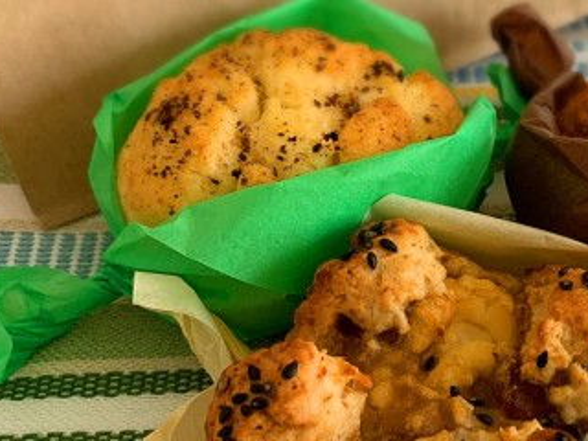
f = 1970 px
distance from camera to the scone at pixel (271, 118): 45.5 cm
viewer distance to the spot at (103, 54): 49.8 cm
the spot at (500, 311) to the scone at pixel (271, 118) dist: 7.4 cm
